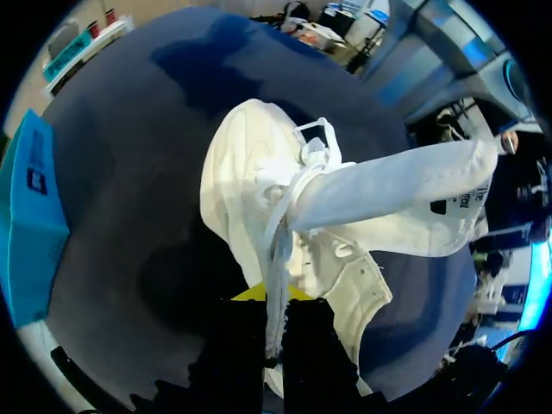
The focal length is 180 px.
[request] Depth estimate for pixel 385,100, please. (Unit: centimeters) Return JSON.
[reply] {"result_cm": 51.1}
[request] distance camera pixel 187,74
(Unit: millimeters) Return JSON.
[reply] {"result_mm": 237}
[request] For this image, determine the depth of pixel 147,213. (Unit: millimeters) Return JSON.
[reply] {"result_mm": 192}
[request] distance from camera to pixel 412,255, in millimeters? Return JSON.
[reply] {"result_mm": 260}
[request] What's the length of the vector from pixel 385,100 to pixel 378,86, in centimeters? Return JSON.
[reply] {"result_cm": 6.3}
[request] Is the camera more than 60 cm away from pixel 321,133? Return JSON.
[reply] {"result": false}
